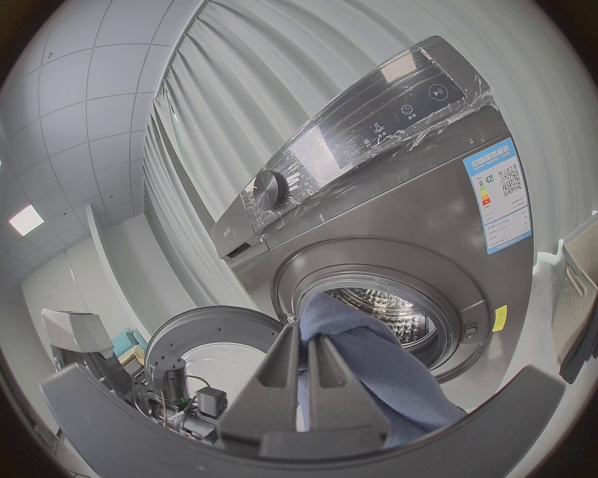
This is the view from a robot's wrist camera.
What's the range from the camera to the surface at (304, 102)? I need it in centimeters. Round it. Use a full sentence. The range from the camera to the surface at (304, 102) is 66 centimeters.
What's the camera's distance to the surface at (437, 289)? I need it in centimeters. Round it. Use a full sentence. The distance from the camera to the surface at (437, 289) is 18 centimeters.
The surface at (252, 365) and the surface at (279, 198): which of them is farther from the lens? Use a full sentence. In terms of distance to the camera, between the surface at (252, 365) and the surface at (279, 198) the larger belongs to the surface at (252, 365).
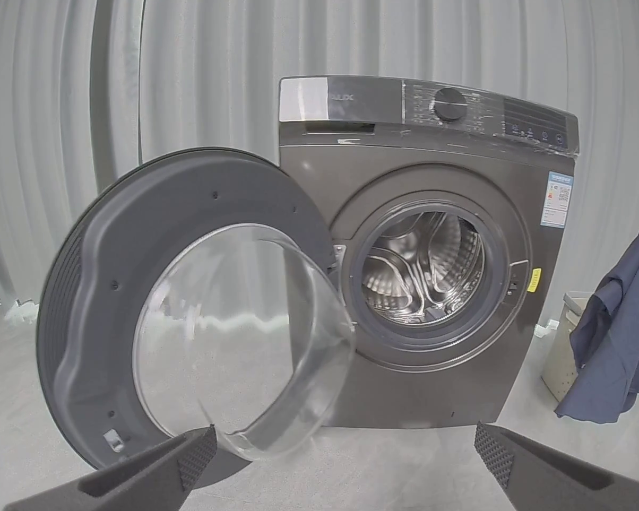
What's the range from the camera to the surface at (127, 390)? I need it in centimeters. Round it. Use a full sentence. The range from the camera to the surface at (127, 390) is 21 centimeters.
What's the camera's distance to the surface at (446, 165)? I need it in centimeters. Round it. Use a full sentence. The distance from the camera to the surface at (446, 165) is 47 centimeters.
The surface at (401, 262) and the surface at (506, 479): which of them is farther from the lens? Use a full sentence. In terms of distance to the camera, between the surface at (401, 262) and the surface at (506, 479) the larger belongs to the surface at (401, 262).
